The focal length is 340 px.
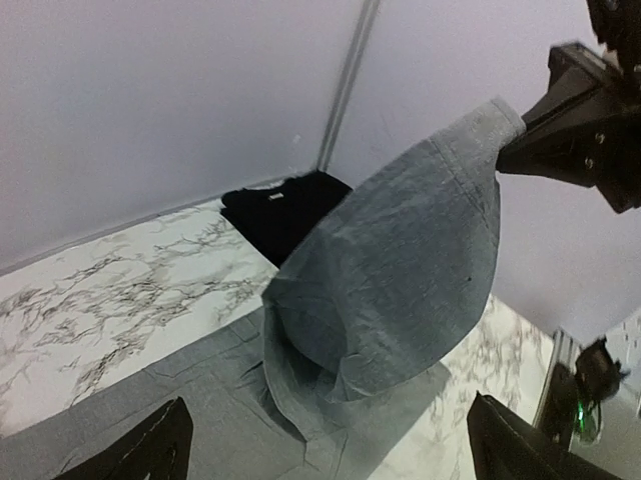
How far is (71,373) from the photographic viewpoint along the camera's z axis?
1.000 feet

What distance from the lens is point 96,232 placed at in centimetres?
49.0

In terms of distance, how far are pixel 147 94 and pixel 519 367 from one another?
76.7 centimetres

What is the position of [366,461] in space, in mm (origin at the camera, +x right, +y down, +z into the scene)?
(44, 244, 329)

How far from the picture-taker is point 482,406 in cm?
8.5

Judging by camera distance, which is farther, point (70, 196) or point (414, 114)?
point (414, 114)

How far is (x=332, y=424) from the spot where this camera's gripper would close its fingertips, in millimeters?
304

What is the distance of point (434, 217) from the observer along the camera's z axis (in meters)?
0.173

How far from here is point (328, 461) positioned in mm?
319

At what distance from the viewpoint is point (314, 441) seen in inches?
13.13

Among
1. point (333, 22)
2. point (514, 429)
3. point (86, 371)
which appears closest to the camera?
point (514, 429)

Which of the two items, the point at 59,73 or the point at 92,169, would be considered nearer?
the point at 59,73

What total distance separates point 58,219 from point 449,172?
0.566 metres

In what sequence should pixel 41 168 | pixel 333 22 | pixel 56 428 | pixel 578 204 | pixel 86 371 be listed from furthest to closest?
1. pixel 333 22
2. pixel 578 204
3. pixel 41 168
4. pixel 86 371
5. pixel 56 428

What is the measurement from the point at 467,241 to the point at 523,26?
592 mm

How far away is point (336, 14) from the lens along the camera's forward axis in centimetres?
61.8

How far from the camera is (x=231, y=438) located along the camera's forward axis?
1.018ft

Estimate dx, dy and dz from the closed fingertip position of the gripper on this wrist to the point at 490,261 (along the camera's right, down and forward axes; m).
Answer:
(0.091, -0.045, 0.083)

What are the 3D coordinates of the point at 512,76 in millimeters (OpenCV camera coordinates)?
(358, -329, 528)

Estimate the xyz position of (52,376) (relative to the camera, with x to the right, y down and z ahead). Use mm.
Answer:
(-327, 155, 290)

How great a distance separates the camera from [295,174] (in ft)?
2.809

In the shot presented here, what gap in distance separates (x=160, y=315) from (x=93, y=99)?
330 millimetres

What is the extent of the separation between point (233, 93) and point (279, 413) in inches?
21.19

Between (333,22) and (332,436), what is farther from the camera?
(333,22)

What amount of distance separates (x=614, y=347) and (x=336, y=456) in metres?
0.424

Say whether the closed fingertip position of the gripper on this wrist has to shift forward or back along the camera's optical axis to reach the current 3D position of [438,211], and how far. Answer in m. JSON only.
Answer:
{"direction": "forward", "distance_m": 0.079}

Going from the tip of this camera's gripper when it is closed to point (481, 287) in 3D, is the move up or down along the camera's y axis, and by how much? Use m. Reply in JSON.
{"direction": "up", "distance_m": 0.029}
